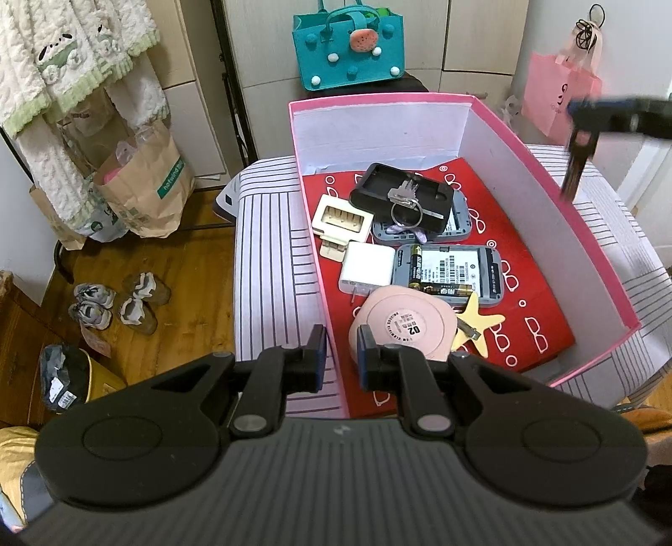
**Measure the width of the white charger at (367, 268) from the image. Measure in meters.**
0.042 m

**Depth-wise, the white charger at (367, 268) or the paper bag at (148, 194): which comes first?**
the white charger

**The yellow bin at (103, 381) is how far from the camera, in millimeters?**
678 mm

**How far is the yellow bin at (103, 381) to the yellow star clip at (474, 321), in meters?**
0.975 m

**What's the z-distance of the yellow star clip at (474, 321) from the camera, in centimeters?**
22.7 cm

